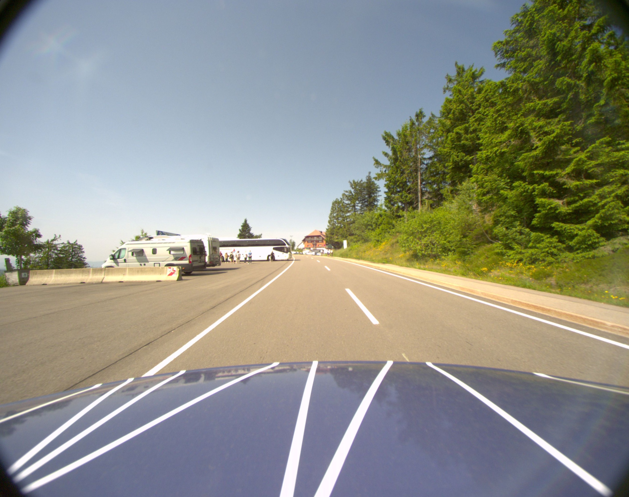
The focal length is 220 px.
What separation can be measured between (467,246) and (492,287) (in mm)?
6191

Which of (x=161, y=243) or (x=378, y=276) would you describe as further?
(x=161, y=243)

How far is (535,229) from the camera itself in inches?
443

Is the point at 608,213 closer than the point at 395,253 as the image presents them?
Yes

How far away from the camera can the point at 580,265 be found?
26.6ft

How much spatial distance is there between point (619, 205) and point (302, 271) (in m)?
15.7

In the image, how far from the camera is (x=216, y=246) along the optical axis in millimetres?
19235

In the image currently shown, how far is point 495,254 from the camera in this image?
12261 mm

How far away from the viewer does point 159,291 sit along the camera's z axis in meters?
9.93

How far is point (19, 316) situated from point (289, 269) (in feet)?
45.9

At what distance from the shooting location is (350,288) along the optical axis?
30.1 ft

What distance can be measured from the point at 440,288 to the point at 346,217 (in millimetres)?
58723

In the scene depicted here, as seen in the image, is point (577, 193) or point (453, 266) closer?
point (577, 193)

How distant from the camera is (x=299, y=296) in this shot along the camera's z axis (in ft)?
26.4

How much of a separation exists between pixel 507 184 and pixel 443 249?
224 inches

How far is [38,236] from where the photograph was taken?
1469 centimetres

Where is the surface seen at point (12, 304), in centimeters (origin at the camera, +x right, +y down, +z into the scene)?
(-1068, 189, 779)

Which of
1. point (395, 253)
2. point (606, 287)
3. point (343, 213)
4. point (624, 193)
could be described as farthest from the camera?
point (343, 213)

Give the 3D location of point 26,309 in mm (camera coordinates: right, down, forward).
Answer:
(-9155, 1859, 7000)

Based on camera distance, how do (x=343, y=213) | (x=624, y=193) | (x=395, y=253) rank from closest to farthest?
1. (x=624, y=193)
2. (x=395, y=253)
3. (x=343, y=213)

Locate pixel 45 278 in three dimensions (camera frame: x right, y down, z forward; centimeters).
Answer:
(-1493, 155, 1223)

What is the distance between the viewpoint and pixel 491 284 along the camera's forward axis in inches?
374

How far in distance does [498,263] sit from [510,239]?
132 centimetres
